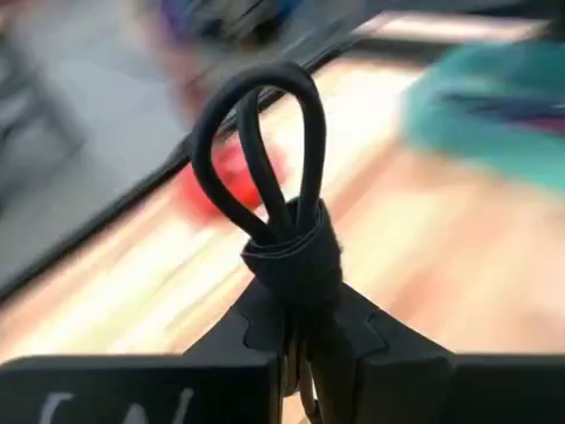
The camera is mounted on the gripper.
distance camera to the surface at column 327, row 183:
52.1 cm.
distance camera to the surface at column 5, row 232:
206.2 cm.
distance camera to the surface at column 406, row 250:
41.8 cm.
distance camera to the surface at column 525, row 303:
35.2 cm.
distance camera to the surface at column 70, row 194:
221.2 cm.
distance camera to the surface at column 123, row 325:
41.9 cm.
